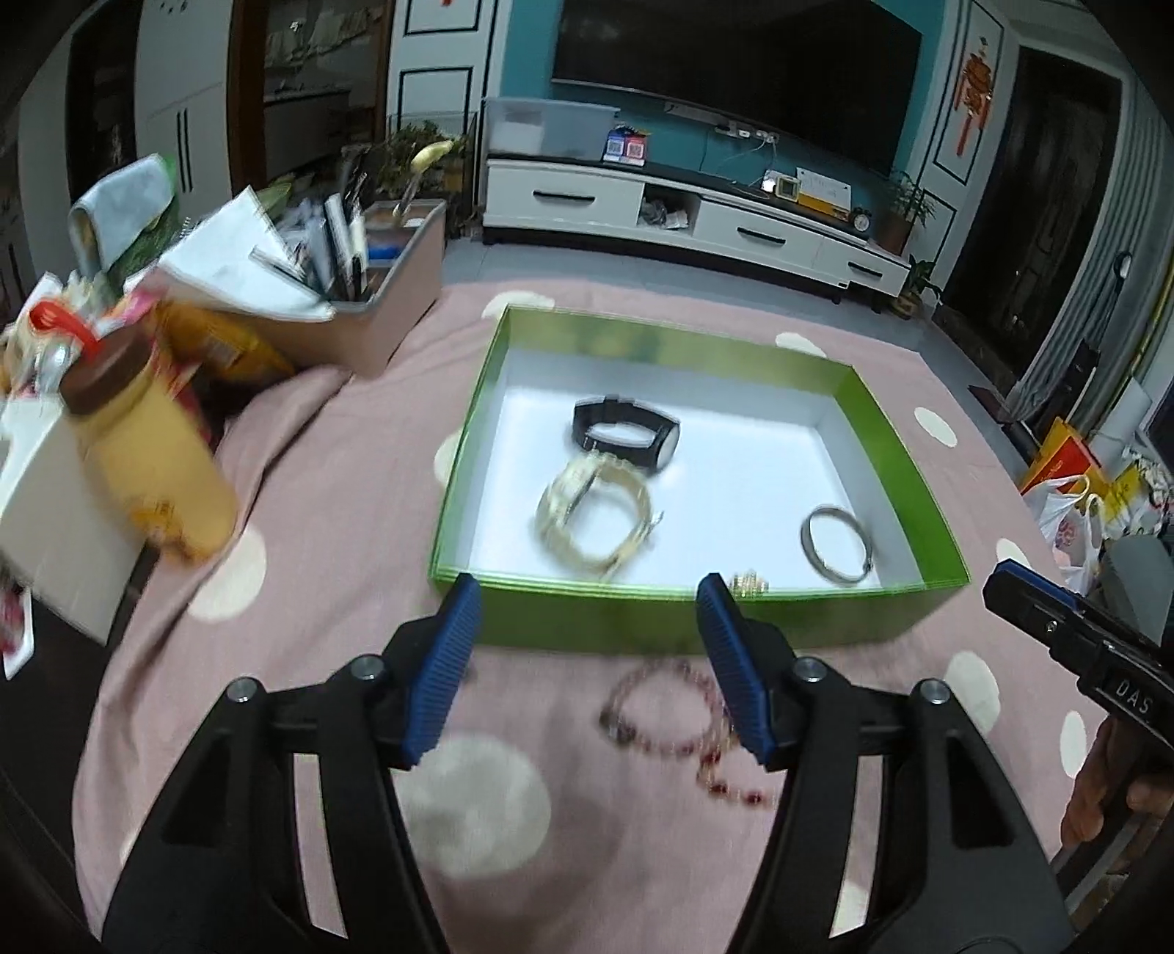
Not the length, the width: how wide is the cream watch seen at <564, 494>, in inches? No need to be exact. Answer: around 2 inches
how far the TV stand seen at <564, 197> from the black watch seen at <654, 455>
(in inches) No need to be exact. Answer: around 63 inches
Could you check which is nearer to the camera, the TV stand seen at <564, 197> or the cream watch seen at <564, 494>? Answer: the cream watch
